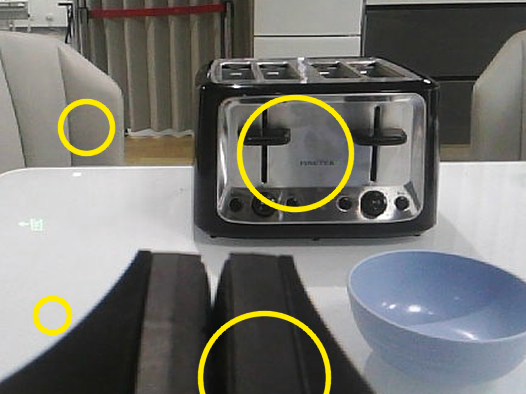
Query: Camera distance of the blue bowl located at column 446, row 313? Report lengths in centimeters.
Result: 50.8 cm
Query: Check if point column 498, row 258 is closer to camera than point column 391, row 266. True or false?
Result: false
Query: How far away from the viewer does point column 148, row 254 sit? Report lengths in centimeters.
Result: 11.1 cm
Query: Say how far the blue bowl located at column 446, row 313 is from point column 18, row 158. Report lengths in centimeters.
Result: 131.9 cm
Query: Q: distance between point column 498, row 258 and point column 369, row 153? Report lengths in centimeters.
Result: 16.7 cm
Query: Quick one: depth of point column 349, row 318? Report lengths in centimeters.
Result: 52.7 cm
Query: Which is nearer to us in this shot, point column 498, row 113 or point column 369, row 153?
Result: point column 369, row 153
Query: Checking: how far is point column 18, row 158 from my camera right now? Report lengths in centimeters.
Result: 154.6 cm
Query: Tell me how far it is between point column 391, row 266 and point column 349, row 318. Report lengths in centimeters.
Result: 5.9 cm
